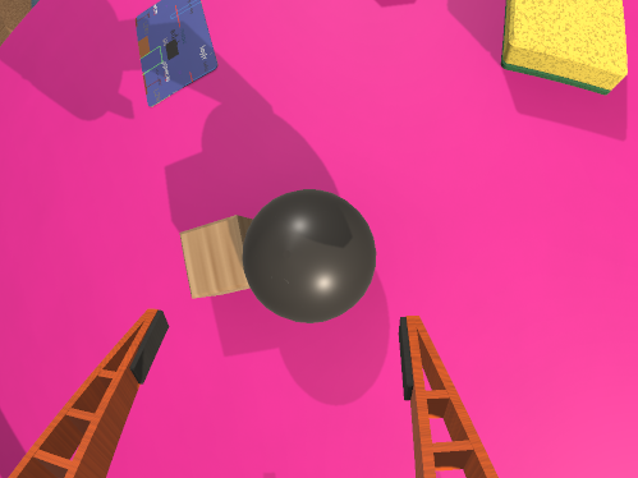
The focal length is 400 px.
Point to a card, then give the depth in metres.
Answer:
(174,44), 0.233 metres

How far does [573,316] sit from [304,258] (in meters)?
0.133

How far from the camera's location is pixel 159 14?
0.787 feet

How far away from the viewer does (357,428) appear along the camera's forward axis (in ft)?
0.618

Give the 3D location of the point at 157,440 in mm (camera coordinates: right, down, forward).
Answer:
(-103, 127, 219)

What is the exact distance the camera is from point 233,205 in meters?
0.213

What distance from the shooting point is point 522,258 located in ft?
0.569

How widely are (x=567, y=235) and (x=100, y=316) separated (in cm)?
27.7

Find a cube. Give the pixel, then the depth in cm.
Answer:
[215,257], 17.8 cm

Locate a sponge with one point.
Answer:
(564, 9)

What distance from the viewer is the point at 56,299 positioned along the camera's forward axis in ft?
0.812

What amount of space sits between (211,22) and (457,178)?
18.1 cm

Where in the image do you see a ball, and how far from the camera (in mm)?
[308, 256], 142 mm

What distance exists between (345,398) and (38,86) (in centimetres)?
34.4

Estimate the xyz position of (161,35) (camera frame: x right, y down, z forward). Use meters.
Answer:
(-0.109, -0.139, 0.237)

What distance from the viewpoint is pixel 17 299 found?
10.33 inches

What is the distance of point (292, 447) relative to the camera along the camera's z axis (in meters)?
0.196

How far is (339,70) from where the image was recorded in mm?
203
